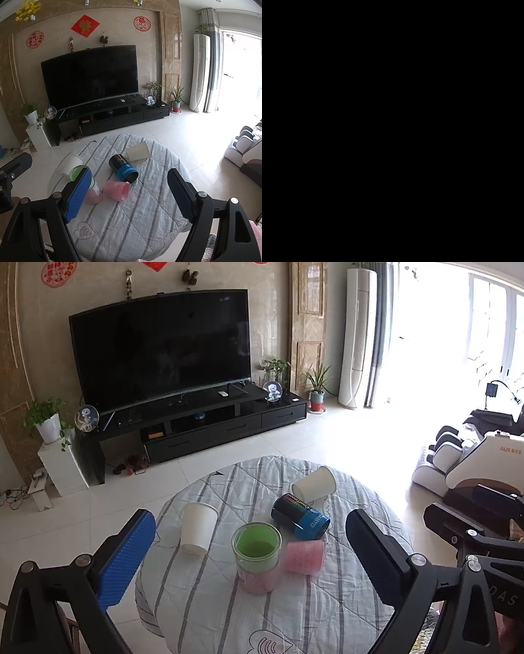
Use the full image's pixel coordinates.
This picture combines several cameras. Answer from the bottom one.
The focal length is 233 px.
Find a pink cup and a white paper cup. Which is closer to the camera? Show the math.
Pink cup: at (305, 556), depth ≈ 35.2 cm
White paper cup: at (314, 484), depth ≈ 49.9 cm
Comparison: 35.2 < 49.9
Closer: pink cup
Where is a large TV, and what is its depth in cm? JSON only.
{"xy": [164, 347], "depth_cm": 157.8}
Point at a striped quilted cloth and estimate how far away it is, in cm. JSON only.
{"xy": [292, 629], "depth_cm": 27.9}
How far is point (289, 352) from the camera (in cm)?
228.0
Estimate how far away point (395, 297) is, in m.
1.987
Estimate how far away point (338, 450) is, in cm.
191.4
